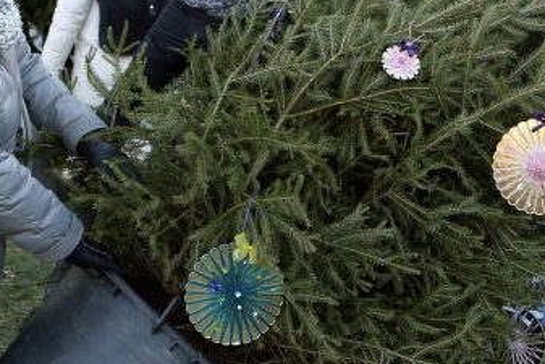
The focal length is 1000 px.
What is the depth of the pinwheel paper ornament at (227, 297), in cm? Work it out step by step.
Edges: (237, 234), (237, 346)
Actual size ≈ 22.7 cm
Apparent size = 346 − 234 = 112 px
Depth = focal length × actual size ÷ apparent size = 1000 × 22.7 ÷ 112 = 202.7 cm
